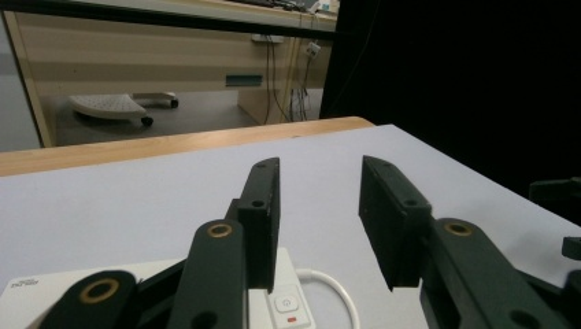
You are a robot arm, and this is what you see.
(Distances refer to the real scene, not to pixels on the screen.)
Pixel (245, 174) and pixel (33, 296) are 10.1 inches apart.
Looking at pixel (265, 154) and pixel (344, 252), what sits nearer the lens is pixel (344, 252).
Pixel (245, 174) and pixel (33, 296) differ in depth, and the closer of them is pixel (33, 296).
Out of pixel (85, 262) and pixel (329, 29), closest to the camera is pixel (85, 262).
